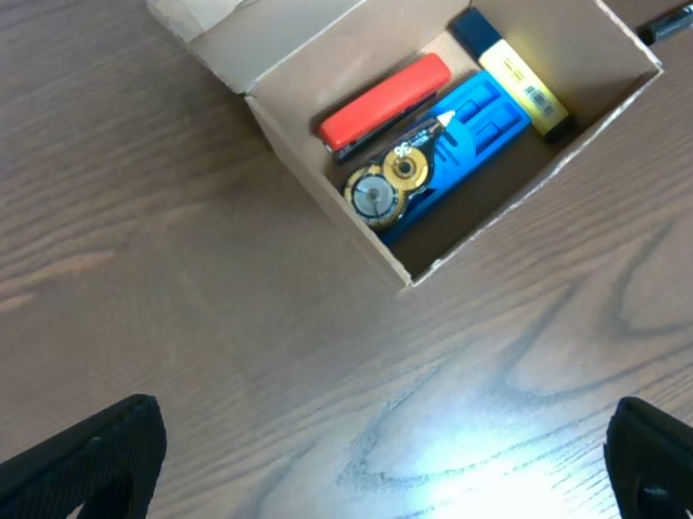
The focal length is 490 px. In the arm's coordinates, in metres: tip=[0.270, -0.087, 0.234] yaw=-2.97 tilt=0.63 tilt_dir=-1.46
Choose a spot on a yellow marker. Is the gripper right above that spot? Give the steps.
Yellow marker: at (478, 36)
Where the gripper would land: (364, 361)
Error right in the picture ≈ 0.081 m
Error up in the picture ≈ 0.238 m
Picture right, in the arm's axes = (cos(yaw), sin(yaw)) = (cos(-2.97), sin(-2.97)) = (-0.985, -0.171)
Picture up, in the arm's axes = (-sin(yaw), cos(yaw)) = (0.171, -0.985)
Move = error right × picture right + error up × picture up = 0.081 × (-0.985, -0.171) + 0.238 × (0.171, -0.985) = (-0.039, -0.248) m
New position = tip + move = (0.270, -0.087) + (-0.039, -0.248) = (0.231, -0.335) m
Length of the move = √((-0.039)² + (-0.248)²) = 0.251 m
Lined up (within 0.02 m)? 0.251 ≥ 0.02, so no
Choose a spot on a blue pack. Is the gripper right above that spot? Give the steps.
Blue pack: at (491, 119)
Where the gripper would land: (364, 361)
Error right in the picture ≈ 0.087 m
Error up in the picture ≈ 0.168 m
Picture right, in the arm's axes = (cos(yaw), sin(yaw)) = (cos(-2.97), sin(-2.97)) = (-0.985, -0.171)
Picture up, in the arm's axes = (-sin(yaw), cos(yaw)) = (0.171, -0.985)
Move = error right × picture right + error up × picture up = 0.087 × (-0.985, -0.171) + 0.168 × (0.171, -0.985) = (-0.057, -0.180) m
New position = tip + move = (0.270, -0.087) + (-0.057, -0.180) = (0.213, -0.267) m
Length of the move = √((-0.057)² + (-0.180)²) = 0.189 m
Lined up (within 0.02 m)? 0.189 ≥ 0.02, so no
